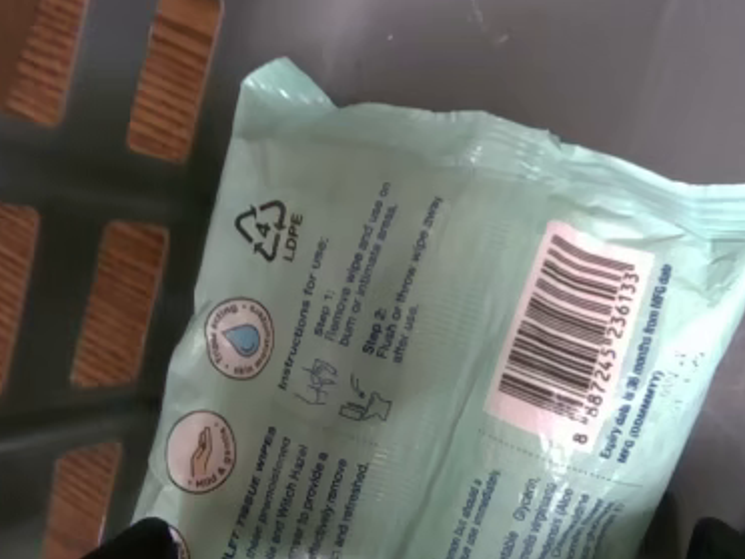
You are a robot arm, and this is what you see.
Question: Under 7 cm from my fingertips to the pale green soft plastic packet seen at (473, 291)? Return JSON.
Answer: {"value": true}

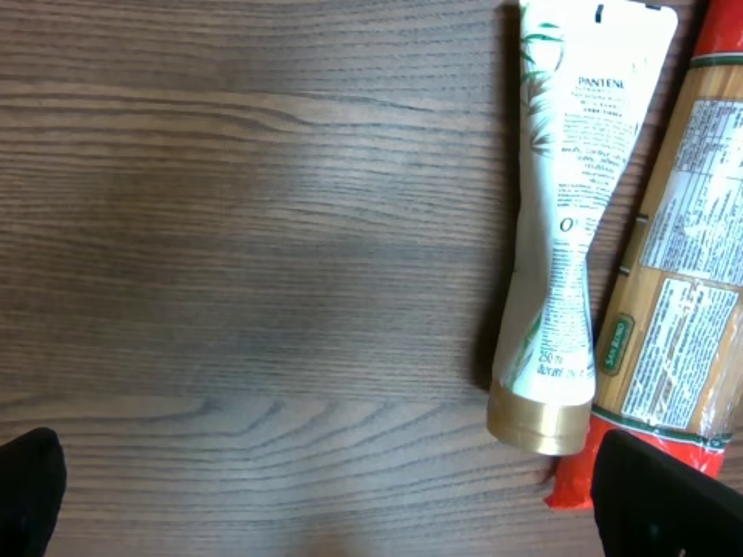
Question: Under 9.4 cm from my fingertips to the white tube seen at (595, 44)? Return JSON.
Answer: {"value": false}

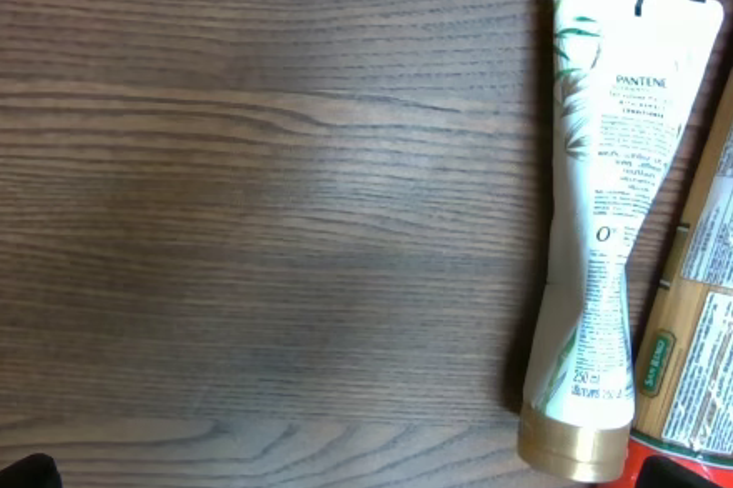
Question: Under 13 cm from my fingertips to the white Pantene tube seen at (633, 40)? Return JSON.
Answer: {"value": false}

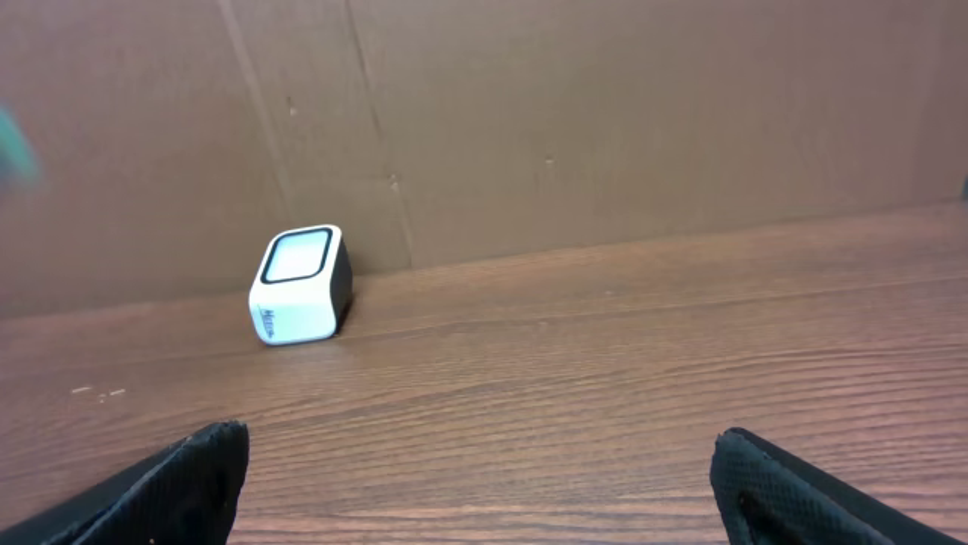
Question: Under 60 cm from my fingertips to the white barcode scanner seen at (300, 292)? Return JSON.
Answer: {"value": true}

